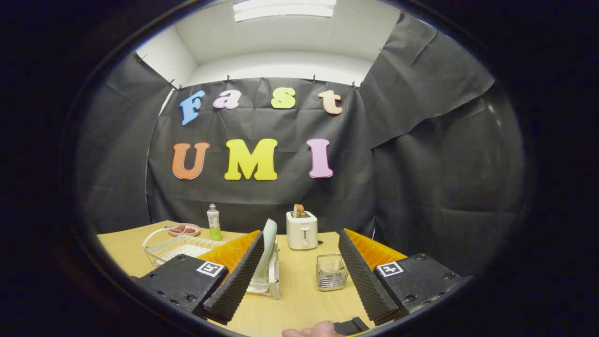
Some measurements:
Prompt: I want the one farther from the camera, point (380,148) or the white toaster at (302,230).
Response: point (380,148)

Prompt: Estimate how far from the lens the small white dish rack at (272,280) is. Say it as you would aloud.
Response: twenty-four centimetres

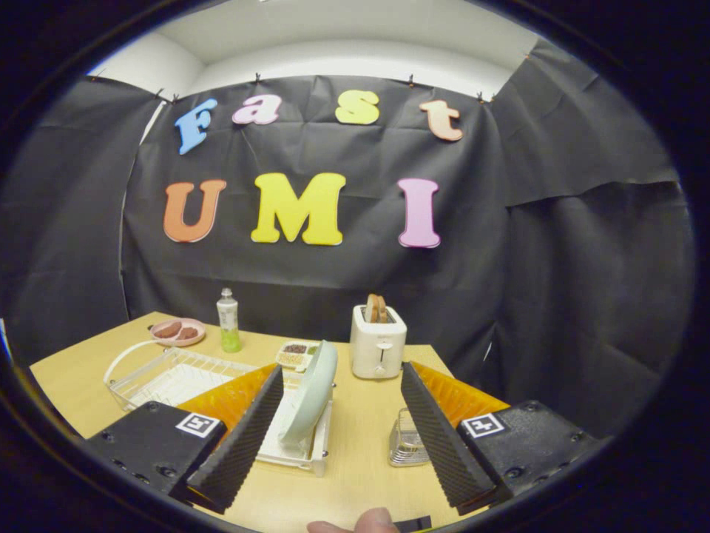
Prompt: I want the one farther from the camera, the green-liquid bottle at (228,320) or point (279,153).
Response: point (279,153)

Prompt: Estimate how far from the lens the white toaster at (377,344) is. Say it as you would aloud.
Response: fifty-three centimetres

